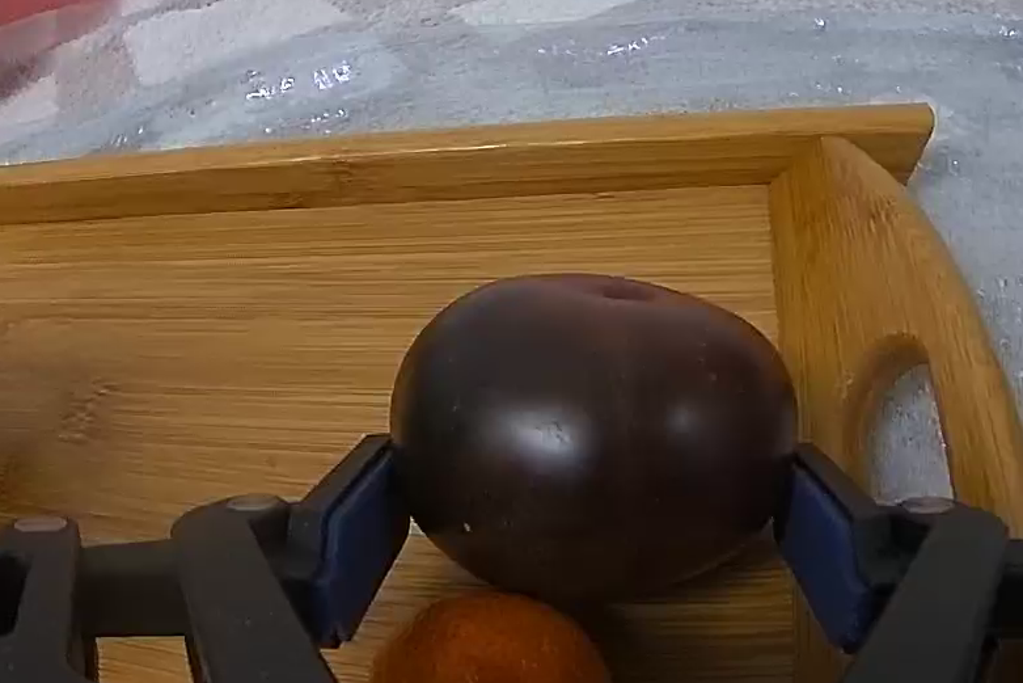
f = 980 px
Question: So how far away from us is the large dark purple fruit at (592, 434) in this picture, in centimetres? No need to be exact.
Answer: About 12 cm.

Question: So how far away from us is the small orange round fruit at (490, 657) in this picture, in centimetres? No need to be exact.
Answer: About 13 cm.

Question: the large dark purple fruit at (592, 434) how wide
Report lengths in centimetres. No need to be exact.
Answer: My estimate is 5 cm.

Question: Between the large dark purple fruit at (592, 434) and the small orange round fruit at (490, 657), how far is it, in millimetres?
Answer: Just about 39 mm.

